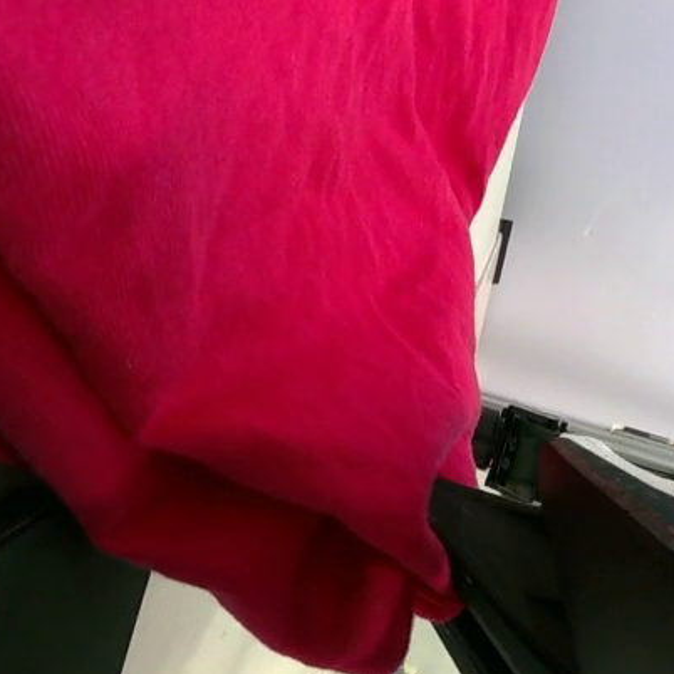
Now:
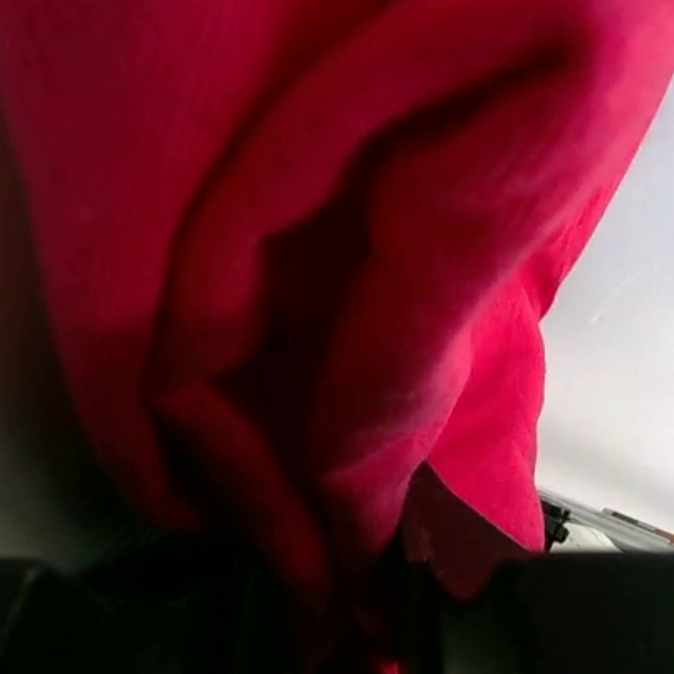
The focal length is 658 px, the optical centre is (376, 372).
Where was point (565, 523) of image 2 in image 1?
[569, 432]
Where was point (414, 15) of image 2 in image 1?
out of view
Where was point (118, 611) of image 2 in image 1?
on the gripper
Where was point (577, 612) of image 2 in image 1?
on the gripper
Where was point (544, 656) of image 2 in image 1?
on the gripper
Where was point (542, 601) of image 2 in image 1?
on the gripper
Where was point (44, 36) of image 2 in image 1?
out of view
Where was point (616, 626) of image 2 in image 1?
on the gripper
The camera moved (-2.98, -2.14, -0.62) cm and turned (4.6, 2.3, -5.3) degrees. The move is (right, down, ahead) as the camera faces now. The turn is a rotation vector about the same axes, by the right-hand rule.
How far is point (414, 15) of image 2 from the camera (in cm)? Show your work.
In image 1: out of view, so can't triangulate
Depth by eye ≈ 7.6 cm
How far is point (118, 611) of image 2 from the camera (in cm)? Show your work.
In image 1: it moves with the camera, so can't triangulate
Depth by eye ≈ 4.5 cm
